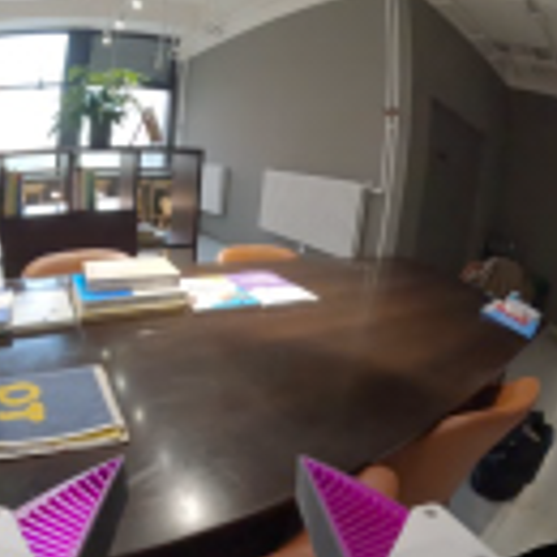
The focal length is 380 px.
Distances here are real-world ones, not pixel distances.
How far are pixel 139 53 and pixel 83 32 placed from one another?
1.060 meters

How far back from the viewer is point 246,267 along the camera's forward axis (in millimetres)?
1339

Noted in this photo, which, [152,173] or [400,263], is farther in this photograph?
[152,173]

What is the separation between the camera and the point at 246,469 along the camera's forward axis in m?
0.432

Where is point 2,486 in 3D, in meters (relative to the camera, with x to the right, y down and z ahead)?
(-0.312, 0.240, 0.295)

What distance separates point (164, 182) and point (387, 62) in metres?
3.475

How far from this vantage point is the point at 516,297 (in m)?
1.443

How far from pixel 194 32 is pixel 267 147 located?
2910 millimetres

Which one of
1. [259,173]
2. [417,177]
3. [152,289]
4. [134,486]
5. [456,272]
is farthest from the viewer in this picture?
[259,173]

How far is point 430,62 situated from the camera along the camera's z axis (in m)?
2.704

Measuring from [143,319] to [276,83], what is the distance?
390.4 cm

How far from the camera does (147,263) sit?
953 mm

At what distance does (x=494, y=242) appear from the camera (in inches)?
161.39

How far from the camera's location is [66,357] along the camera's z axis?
60.1 centimetres

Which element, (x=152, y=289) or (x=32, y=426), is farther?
(x=152, y=289)

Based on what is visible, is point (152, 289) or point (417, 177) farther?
point (417, 177)

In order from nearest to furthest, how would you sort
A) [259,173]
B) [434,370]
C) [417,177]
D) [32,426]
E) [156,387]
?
[32,426]
[156,387]
[434,370]
[417,177]
[259,173]

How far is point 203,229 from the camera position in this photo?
5745 mm

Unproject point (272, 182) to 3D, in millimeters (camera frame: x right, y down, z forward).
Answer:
(-44, -1078, 4111)

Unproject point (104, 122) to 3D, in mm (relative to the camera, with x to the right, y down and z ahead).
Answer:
(-878, -866, 1729)

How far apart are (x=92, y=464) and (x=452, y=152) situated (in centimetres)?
373.1

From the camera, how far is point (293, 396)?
61.2 cm

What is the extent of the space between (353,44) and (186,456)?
3.591 m
